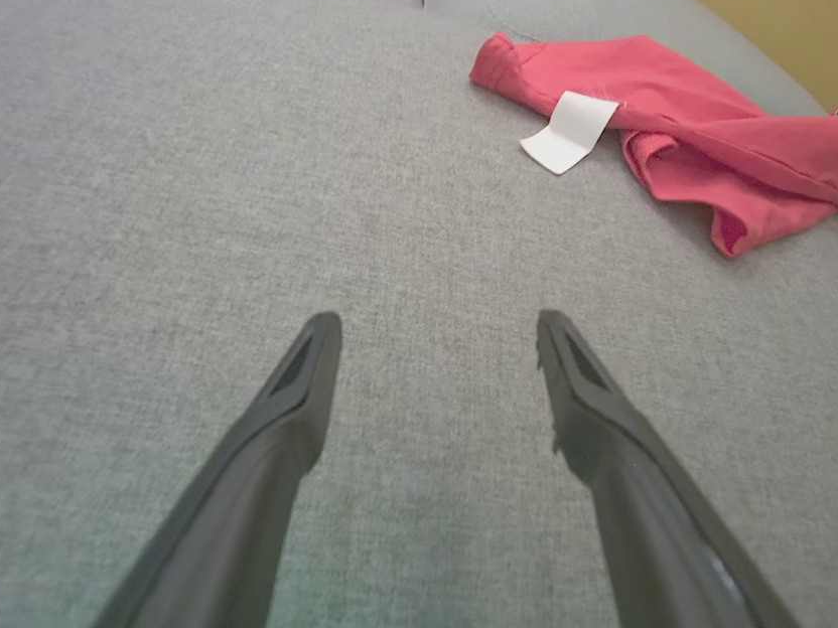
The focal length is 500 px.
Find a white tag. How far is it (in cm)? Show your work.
Pixel: (559, 146)
Edge pixels: (554, 112), (593, 146)
Span in the image = sqrt((593 - 554)**2 + (146 - 112)**2) = 52 px
Real span ~ 2.5 cm
Depth = focal length * real span / span in the image = 500 * 2.5 / 52 = 24.0 cm
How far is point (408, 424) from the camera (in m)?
0.129
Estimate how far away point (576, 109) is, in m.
0.234
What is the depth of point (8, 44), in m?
0.185
